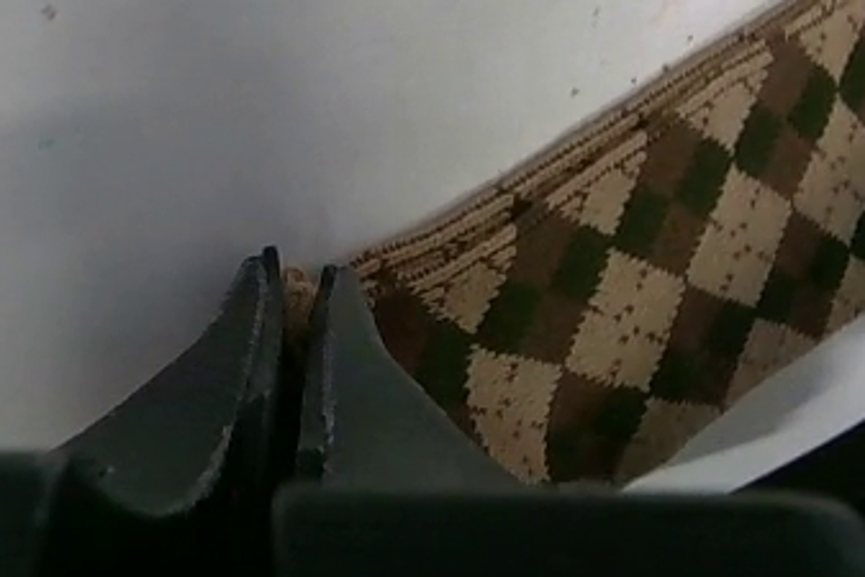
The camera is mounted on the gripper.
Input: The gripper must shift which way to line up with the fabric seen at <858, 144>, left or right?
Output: I'd say right.
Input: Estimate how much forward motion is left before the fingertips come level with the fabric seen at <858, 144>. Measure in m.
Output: Roughly 0.053 m ahead of the tips.
